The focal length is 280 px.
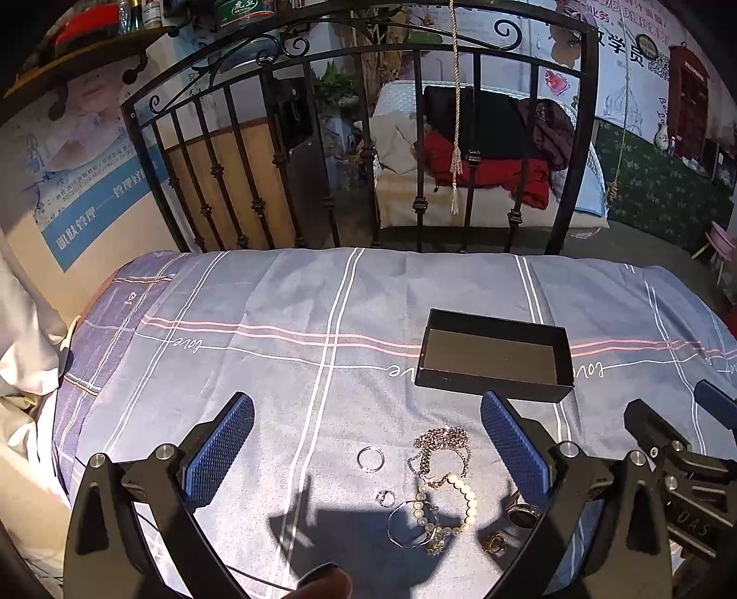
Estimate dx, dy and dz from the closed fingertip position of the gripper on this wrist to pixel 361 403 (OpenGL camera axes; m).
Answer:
(-0.007, -0.076, -0.195)

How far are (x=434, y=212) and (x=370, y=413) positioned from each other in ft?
3.119

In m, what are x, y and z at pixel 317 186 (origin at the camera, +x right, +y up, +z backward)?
(-0.247, 0.599, -1.261)

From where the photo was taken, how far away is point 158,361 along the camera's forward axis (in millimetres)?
380

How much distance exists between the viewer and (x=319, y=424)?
307mm

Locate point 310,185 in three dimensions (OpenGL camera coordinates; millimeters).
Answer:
(-265, 574, -1194)

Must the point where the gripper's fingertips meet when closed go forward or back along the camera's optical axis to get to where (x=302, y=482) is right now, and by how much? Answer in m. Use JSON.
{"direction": "forward", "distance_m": 0.126}

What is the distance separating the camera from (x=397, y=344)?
0.378m

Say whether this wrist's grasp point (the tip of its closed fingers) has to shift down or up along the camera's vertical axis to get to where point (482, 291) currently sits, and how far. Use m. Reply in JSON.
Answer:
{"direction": "up", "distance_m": 0.065}

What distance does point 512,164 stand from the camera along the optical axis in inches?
37.82

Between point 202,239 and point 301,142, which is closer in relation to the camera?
point 202,239

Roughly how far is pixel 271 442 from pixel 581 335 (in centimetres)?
45.5

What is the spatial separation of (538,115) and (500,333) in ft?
4.618

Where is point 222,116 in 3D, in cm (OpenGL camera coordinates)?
(-59.7, 79.5, -84.1)

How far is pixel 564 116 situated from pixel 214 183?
1.600 metres

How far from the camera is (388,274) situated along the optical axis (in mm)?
465

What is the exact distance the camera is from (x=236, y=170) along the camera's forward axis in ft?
2.148

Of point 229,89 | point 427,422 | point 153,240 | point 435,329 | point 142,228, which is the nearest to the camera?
point 427,422

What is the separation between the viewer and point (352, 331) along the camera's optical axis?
0.397m

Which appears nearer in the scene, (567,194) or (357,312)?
(357,312)

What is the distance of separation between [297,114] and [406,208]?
2.146 feet

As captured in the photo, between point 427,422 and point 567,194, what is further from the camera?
point 567,194

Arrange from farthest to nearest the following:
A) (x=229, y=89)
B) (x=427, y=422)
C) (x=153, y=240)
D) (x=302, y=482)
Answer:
(x=153, y=240)
(x=229, y=89)
(x=427, y=422)
(x=302, y=482)

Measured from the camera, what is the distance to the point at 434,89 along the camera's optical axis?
0.982m

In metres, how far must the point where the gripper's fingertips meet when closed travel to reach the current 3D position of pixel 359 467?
0.193

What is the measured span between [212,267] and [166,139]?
675mm

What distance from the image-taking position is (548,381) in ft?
1.028
